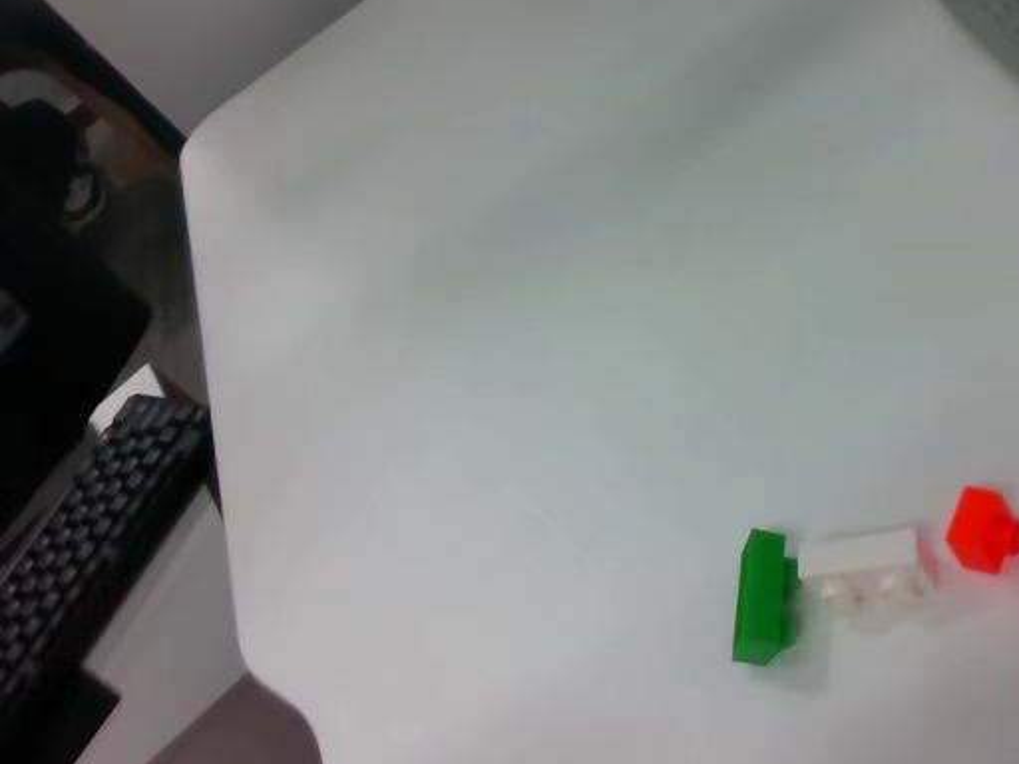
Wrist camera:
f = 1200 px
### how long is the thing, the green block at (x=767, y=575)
33 mm.

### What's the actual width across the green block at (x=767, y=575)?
14 mm.

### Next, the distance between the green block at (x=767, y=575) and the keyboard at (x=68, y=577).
646 mm.

